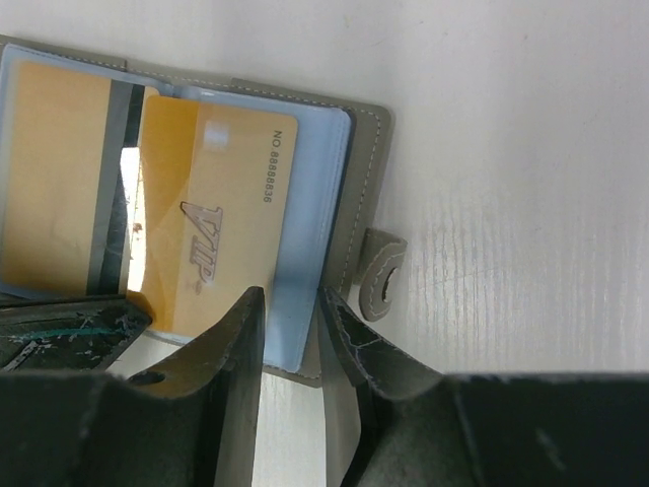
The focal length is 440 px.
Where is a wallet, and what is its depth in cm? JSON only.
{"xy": [336, 254], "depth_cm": 15.7}
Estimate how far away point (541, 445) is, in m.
0.030
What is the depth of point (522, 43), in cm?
14.1
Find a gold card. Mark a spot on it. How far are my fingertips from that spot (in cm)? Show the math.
Where the fingertips would meet: pixel (289, 294), depth ≈ 15.0 cm
Gold card: pixel (216, 147), depth ≈ 15.0 cm
Ahead = object depth − fingertip depth = 15.0 − 15.0 = 0.0 cm
Right of the fingertips ≈ -2.5 cm
Down from the fingertips ≈ -5.0 cm
Straight-line distance = √(ahead² + right² + down²) = √(0.0² + (-2.5)² + (-5.0)²) = 5.6 cm
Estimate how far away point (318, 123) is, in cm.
14.8
